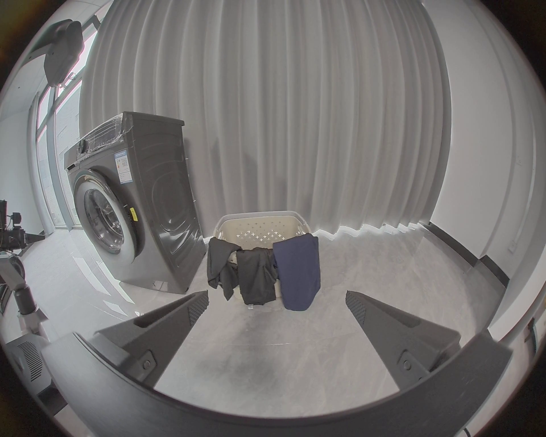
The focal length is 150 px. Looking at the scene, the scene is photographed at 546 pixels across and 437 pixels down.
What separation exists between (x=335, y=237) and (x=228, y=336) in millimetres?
986

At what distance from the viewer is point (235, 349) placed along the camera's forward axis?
45.2cm

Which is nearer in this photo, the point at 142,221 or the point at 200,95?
the point at 142,221

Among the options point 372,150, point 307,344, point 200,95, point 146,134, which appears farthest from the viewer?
point 372,150

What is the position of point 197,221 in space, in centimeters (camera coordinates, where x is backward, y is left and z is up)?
(-86.7, 47.0, -1.8)

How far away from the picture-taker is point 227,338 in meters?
0.492

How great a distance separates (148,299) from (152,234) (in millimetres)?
457

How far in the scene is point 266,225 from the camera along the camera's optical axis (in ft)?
2.475

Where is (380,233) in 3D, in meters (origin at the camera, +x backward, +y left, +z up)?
(-1.162, -0.967, -0.136)

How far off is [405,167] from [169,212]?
1637 millimetres

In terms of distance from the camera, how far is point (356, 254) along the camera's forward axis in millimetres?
944

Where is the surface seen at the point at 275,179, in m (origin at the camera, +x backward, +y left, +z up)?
(-0.979, -0.017, 0.261)

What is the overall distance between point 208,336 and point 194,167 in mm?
937

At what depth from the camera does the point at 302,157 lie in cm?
91.9

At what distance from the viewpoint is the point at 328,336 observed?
0.490 meters

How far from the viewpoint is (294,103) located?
72.3 centimetres

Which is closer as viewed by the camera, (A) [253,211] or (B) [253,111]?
(B) [253,111]

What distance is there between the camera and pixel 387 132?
838 millimetres

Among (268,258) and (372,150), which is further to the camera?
(372,150)

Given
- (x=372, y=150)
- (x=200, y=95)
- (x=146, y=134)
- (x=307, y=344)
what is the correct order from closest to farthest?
(x=146, y=134) → (x=307, y=344) → (x=200, y=95) → (x=372, y=150)

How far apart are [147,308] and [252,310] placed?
1.847ft

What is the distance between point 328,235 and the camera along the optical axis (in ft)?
3.811

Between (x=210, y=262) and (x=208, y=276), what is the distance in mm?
55
